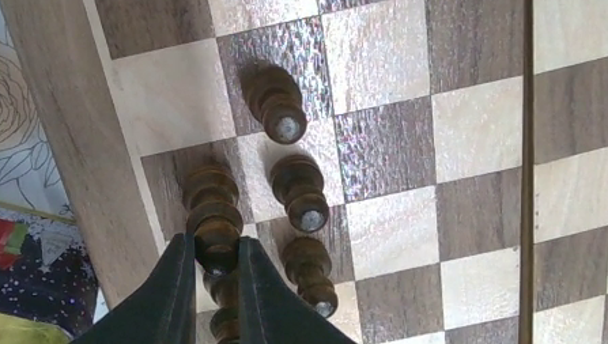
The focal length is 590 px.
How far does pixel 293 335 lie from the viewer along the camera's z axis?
0.084m

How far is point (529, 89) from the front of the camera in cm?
18.6

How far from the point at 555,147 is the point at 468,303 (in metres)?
0.063

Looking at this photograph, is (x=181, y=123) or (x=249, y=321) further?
(x=181, y=123)

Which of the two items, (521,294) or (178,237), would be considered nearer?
(178,237)

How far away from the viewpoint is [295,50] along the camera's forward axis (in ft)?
0.549

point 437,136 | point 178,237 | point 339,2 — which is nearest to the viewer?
point 178,237

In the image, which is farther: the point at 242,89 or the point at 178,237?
the point at 242,89

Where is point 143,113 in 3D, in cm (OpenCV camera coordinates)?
(-4.7, -1.7, 16.7)

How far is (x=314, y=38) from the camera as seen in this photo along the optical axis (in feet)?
0.547

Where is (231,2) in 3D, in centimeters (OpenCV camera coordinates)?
(-2.0, -4.6, 15.8)

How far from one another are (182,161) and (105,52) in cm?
3.9

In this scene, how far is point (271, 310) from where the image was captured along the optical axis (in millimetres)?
94

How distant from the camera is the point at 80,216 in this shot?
17.7 cm

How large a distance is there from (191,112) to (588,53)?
0.119 m

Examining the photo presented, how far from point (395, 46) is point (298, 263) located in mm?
73

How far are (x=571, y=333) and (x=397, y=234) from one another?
87 millimetres

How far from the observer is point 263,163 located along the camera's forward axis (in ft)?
0.591

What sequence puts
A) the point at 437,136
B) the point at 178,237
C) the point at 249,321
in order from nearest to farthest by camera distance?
1. the point at 249,321
2. the point at 178,237
3. the point at 437,136

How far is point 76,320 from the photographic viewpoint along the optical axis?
0.536 feet

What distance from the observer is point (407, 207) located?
0.196 m

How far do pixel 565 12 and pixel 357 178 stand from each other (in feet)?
0.249

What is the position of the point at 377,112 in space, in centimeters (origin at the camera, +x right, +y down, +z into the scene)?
(2.1, -1.8, 18.0)
